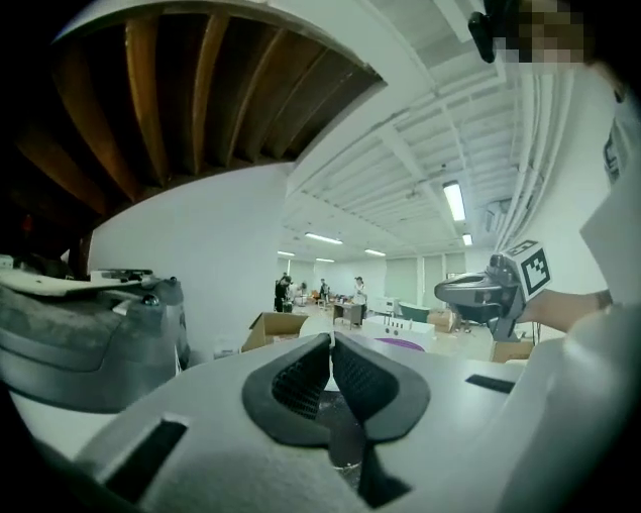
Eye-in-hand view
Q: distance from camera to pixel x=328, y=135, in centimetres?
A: Estimated at 112.2 cm.
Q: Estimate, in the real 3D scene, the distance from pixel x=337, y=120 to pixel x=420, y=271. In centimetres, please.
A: I'd say 543.4 cm.
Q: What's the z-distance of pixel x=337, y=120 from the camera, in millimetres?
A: The camera is 1026 mm from pixel x=337, y=120.
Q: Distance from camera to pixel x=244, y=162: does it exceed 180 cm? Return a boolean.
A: False
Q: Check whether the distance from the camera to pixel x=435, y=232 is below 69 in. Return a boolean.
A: False
